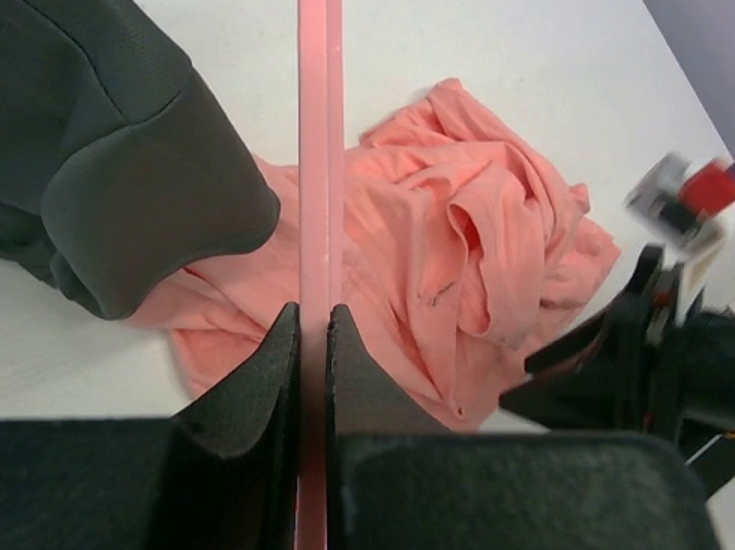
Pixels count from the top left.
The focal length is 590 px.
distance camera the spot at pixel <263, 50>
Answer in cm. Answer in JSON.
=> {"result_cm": 47.5}
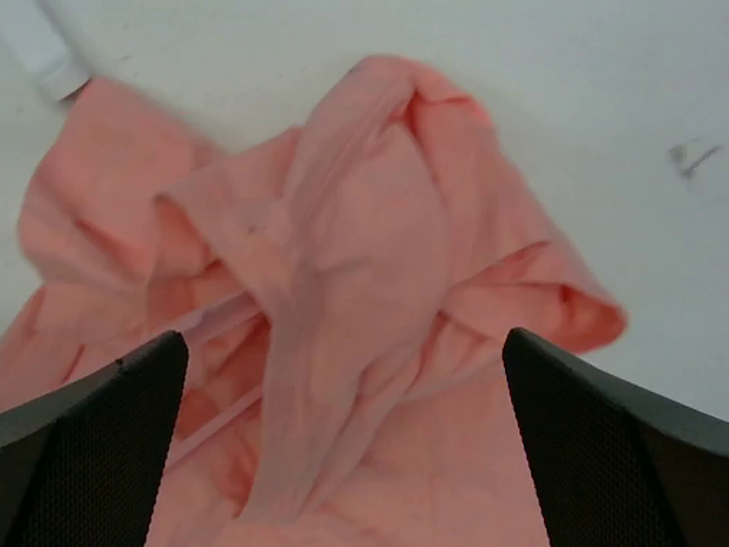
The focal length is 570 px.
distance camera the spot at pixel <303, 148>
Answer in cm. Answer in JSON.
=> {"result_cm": 27.5}
